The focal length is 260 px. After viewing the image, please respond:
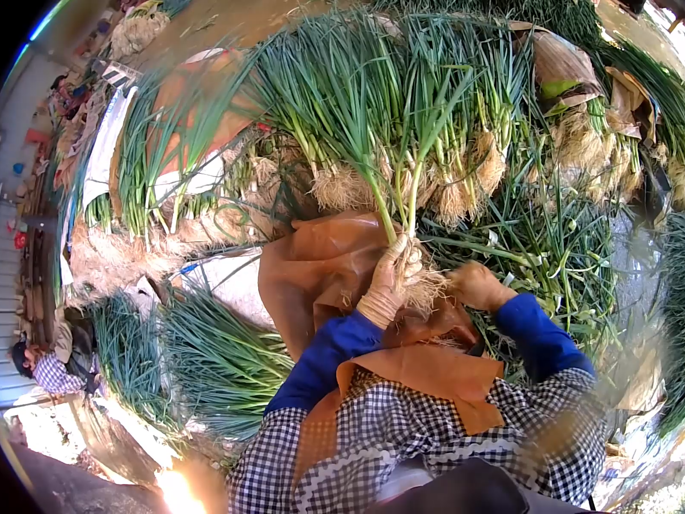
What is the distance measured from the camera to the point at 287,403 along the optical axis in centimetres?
33.7

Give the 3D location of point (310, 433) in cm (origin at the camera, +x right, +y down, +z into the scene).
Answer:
(-4.1, 19.4, 24.3)

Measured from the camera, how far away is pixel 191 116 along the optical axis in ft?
1.984

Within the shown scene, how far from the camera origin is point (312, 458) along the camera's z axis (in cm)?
20.9

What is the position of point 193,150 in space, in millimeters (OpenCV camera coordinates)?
(-442, -307, 635)

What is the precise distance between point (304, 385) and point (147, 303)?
4.116 feet

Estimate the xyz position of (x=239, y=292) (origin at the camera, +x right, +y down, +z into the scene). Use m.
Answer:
(-0.397, 0.134, 0.945)

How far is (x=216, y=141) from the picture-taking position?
648 mm

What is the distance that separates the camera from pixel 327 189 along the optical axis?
51.9 centimetres

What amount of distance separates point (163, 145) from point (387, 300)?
74.1 cm

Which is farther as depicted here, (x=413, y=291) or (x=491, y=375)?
(x=413, y=291)

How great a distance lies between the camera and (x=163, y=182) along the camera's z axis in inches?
24.44

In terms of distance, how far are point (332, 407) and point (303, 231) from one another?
339 millimetres

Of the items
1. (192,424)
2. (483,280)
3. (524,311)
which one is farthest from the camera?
(192,424)

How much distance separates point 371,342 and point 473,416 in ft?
0.716

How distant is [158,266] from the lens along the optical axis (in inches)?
27.01

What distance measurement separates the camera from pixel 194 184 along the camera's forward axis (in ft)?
2.217

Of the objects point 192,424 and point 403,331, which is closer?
point 403,331

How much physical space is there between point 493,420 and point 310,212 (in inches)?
25.04

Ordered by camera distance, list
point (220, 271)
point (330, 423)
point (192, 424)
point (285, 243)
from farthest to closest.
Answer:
point (192, 424) > point (220, 271) > point (285, 243) > point (330, 423)

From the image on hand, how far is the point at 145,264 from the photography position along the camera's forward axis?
66.0cm

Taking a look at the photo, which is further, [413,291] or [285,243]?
[285,243]

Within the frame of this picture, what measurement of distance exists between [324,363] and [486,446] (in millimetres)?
281
